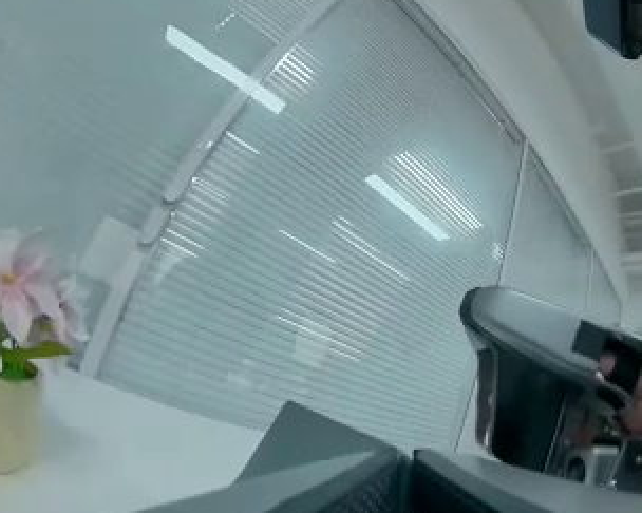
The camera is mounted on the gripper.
viewer distance to the spot at pixel (x=330, y=359) = 79.0 cm.
measured depth of the spot at pixel (x=450, y=195) = 105.8 cm.
camera-to-spot at pixel (x=180, y=214) distance = 68.2 cm.
measured distance the spot at pixel (x=330, y=359) to the spot at pixel (x=336, y=286) = 19.2 cm.
